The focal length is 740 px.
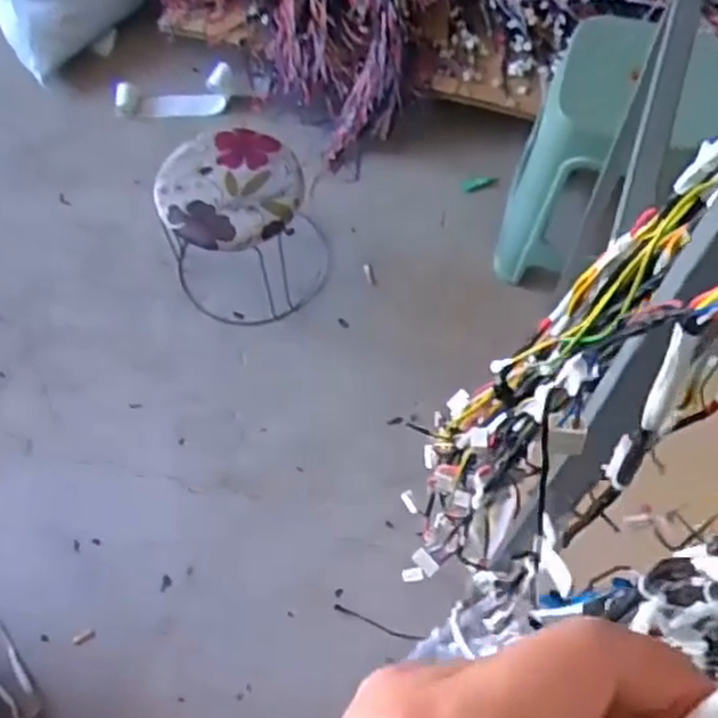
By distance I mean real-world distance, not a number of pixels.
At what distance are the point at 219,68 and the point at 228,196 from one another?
1.857 feet

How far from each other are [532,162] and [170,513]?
0.925 meters

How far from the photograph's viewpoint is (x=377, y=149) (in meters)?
1.657

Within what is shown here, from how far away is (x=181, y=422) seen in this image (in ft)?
4.775

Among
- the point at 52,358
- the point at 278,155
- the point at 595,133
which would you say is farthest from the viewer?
the point at 52,358

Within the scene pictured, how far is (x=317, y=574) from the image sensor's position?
1337 millimetres

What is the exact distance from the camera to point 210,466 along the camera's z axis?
4.678ft

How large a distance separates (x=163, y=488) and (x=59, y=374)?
35.4 cm

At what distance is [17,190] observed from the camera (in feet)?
5.327

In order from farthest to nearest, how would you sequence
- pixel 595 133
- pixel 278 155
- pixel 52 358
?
pixel 52 358 → pixel 278 155 → pixel 595 133

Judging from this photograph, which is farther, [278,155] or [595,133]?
[278,155]

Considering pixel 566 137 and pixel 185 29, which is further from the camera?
pixel 185 29

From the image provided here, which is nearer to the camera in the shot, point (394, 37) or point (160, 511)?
point (160, 511)

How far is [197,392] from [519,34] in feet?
3.409

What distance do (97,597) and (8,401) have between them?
0.452 m

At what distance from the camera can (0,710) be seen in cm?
118.5

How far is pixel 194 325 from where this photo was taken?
153.7 cm

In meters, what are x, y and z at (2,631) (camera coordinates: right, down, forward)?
(-0.605, 0.463, 1.264)

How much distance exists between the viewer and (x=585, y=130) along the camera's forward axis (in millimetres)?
1221

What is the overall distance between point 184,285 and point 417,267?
1.628 ft

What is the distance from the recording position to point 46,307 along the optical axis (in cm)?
159.1

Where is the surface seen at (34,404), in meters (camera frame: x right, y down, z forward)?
(-0.654, 0.091, 1.500)

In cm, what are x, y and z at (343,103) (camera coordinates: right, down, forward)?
(-3.4, -57.0, 165.8)
